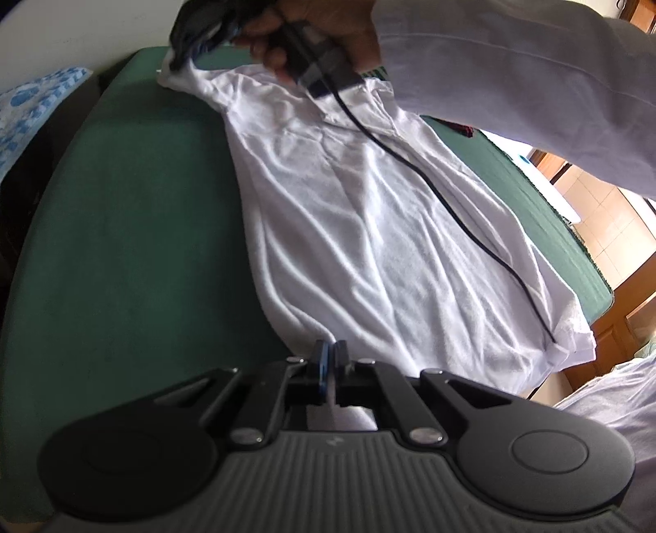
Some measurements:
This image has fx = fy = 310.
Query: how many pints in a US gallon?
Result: 8 pints
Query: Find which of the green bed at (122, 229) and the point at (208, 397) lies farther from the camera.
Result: green bed at (122, 229)
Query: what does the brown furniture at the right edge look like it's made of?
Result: Wood
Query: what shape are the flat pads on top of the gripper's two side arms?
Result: Round, like discs
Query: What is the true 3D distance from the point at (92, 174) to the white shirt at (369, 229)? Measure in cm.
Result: 27.2
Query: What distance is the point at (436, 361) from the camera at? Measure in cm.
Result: 20.7
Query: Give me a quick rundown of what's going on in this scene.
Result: A white garment is spread out on a green padded surface, and someone in a pale long sleeve is holding a dark corded device over its far end. The black gripper is in the foreground at the near end of the garment. A tiled floor and some brown wooden furniture show on the right.
